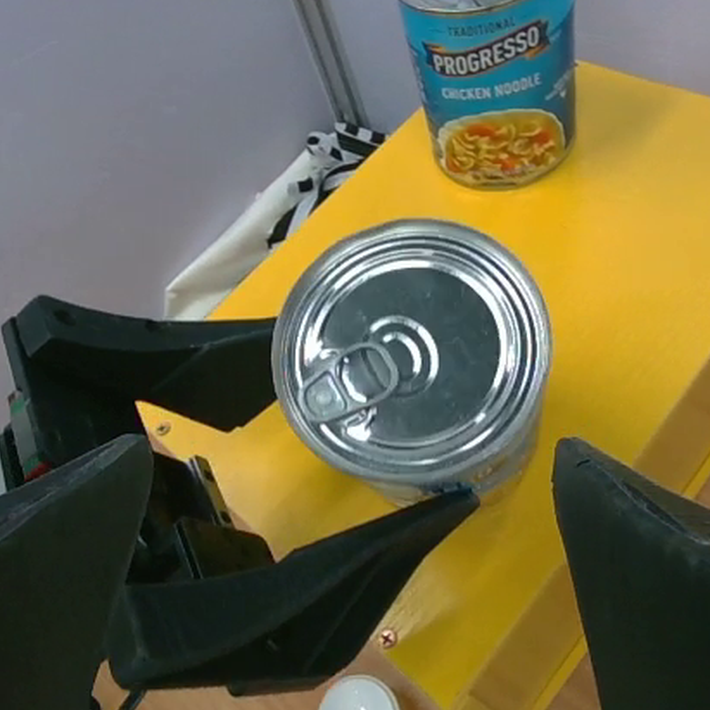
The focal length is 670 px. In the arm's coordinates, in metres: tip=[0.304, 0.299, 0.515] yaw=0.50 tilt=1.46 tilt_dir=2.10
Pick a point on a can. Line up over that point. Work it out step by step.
Can: at (484, 18)
Going straight down, the gripper lands at: (457, 619)
Offset right in the image ~ 0.046 m
Offset up in the image ~ 0.228 m
Image right, in the arm's axes = (cos(yaw), sin(yaw)) = (cos(0.50), sin(0.50)) = (0.878, 0.479)
Image up, in the arm's axes = (-sin(yaw), cos(yaw)) = (-0.479, 0.878)
Move = offset right * image right + offset up * image up = 0.046 * (0.878, 0.479) + 0.228 * (-0.479, 0.878) = (-0.069, 0.222) m
Goal = tip + move = (0.304, 0.299) + (-0.069, 0.222) = (0.235, 0.521) m
Distance to move = sqrt((-0.069)**2 + 0.222**2) = 0.232 m
Lined up before the move (within 0.02 m)? 0.232 >= 0.02, so no
